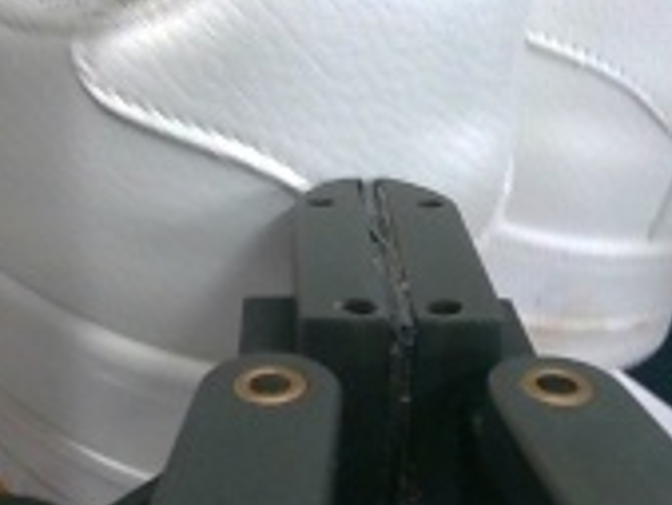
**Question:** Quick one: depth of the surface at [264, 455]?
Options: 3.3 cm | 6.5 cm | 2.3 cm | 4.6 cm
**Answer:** 6.5 cm

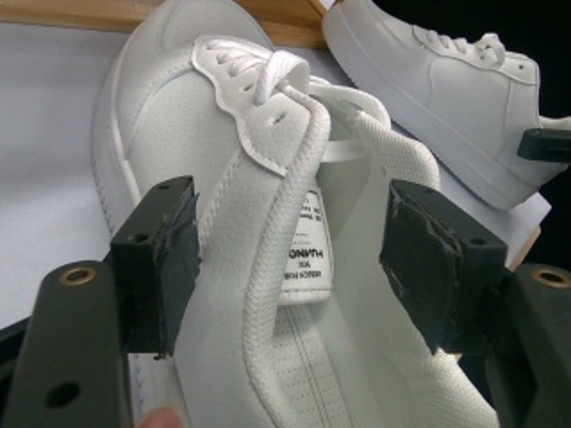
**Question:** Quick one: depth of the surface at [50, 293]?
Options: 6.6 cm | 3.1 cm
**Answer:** 6.6 cm

